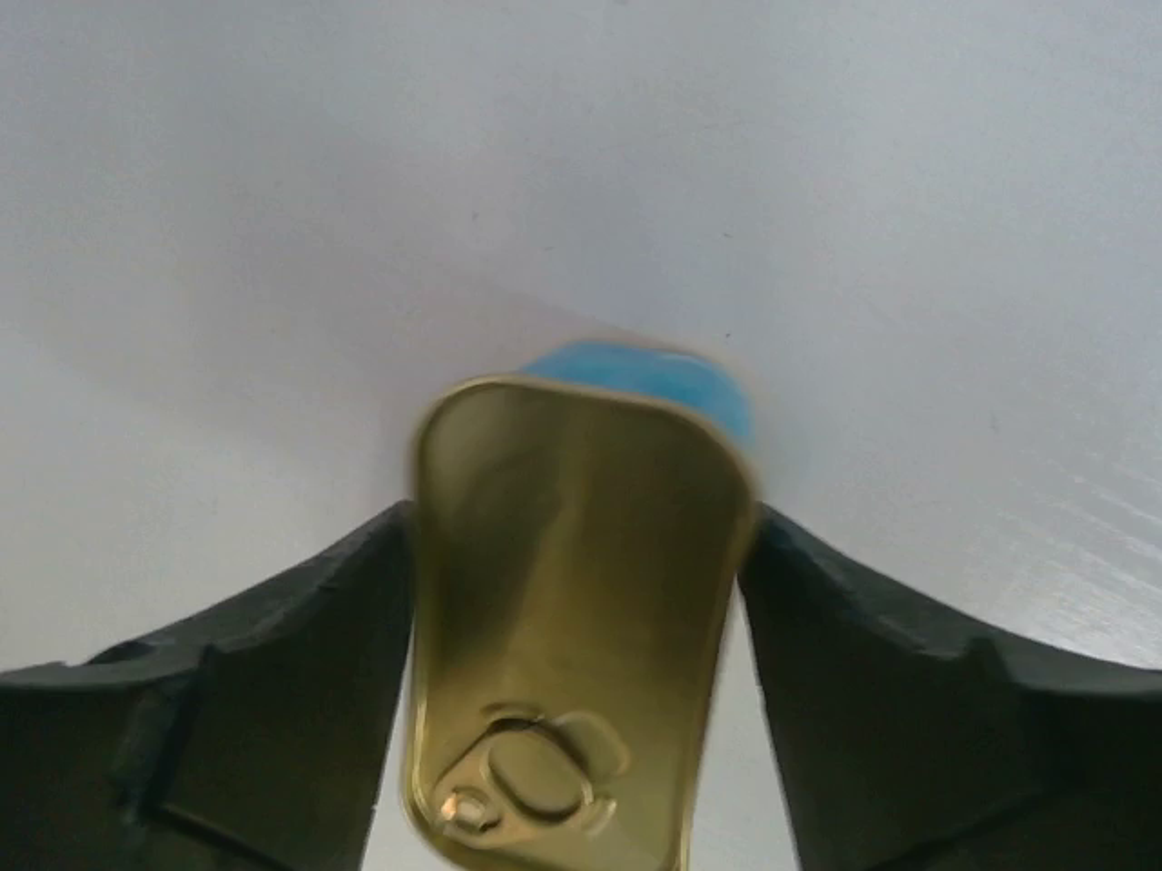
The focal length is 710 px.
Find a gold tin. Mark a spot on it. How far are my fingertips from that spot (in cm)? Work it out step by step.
Where the fingertips would meet: at (577, 515), depth ≈ 14.9 cm
Gold tin: at (587, 516), depth ≈ 11.8 cm
Forward = object depth − fingertip depth = 11.8 − 14.9 = -3.1 cm
Right of the fingertips ≈ 0.2 cm
Down from the fingertips ≈ -0.3 cm
Straight-line distance = √(forward² + right² + down²) = √((-3.1)² + 0.2² + (-0.3)²) = 3.1 cm
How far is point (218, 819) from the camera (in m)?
0.07
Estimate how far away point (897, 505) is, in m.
0.15
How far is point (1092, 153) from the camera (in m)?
0.12
